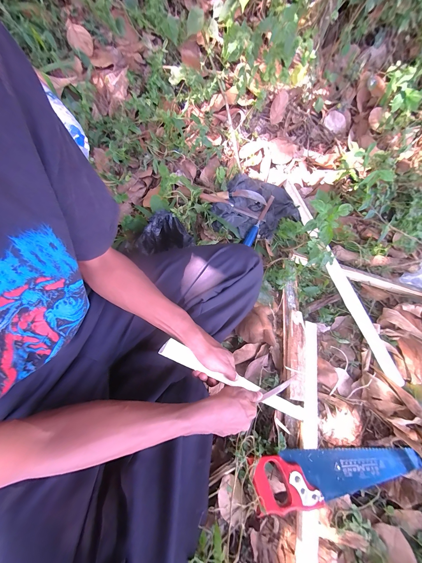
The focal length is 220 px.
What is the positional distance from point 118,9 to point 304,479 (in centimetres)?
134.5

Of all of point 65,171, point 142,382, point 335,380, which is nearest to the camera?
point 65,171

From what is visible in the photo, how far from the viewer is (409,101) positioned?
0.747m

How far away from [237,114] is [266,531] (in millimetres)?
1065

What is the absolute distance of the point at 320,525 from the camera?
43.7cm

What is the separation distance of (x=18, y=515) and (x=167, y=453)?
0.192 m

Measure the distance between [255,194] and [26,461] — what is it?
714mm

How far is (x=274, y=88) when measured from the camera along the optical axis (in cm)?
71.5

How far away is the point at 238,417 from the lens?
0.377m

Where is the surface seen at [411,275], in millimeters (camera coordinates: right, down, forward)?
(582, -19, 645)

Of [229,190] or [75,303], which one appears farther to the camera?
[229,190]

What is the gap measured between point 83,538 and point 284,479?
0.348 meters

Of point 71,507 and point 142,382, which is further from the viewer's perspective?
point 142,382

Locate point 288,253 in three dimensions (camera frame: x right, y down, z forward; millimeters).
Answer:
(234, -84, 672)

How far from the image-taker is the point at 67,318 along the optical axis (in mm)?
333

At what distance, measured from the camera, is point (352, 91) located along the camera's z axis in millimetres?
751

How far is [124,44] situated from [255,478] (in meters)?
1.309

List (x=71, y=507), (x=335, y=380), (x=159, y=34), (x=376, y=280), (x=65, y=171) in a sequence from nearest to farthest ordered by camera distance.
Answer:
1. (x=65, y=171)
2. (x=71, y=507)
3. (x=335, y=380)
4. (x=376, y=280)
5. (x=159, y=34)

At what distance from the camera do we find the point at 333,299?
24.75 inches

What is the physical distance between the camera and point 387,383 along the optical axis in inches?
20.80

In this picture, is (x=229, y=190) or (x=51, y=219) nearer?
(x=51, y=219)

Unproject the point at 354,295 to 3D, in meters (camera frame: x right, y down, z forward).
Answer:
(0.410, 0.041, 0.633)

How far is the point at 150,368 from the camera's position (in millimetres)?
439
